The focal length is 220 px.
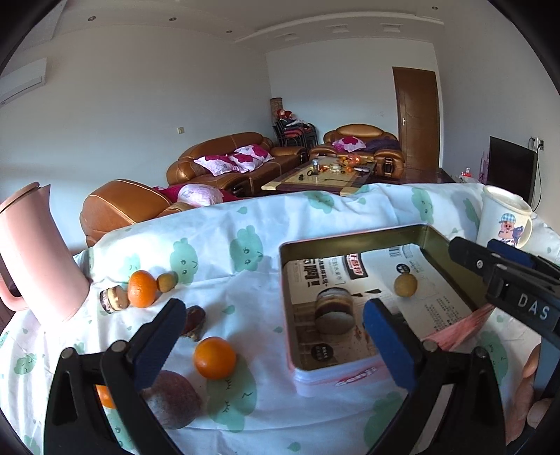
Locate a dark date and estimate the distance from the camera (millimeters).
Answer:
(193, 324), 178 millimeters

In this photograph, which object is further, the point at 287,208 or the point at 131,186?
the point at 131,186

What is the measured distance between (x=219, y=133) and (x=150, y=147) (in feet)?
4.00

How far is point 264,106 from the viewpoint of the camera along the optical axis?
3787 mm

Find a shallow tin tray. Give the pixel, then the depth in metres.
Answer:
(350, 243), 0.239 metres

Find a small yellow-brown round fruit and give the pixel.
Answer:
[405, 285]

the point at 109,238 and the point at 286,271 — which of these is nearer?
the point at 286,271

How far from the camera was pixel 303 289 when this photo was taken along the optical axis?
22.8 cm

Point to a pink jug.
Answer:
(35, 252)

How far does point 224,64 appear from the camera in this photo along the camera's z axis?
2652mm

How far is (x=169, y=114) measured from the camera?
2164 mm

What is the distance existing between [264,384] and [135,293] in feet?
0.59

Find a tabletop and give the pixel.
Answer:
(315, 224)

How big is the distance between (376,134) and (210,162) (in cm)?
285.9

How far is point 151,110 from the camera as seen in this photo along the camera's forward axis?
1926 mm

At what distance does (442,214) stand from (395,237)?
0.14 meters

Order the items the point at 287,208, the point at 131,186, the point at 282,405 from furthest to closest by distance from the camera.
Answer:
1. the point at 131,186
2. the point at 287,208
3. the point at 282,405

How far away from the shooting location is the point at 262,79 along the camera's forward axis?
3.56 meters

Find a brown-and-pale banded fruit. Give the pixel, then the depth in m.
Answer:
(334,310), 0.159 m

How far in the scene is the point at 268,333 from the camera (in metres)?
0.19

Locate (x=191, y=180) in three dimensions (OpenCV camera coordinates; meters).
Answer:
(-0.902, -0.647, 2.179)

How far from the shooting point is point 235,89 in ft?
9.89

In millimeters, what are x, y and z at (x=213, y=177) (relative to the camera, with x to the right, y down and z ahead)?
(-624, -646, 2112)
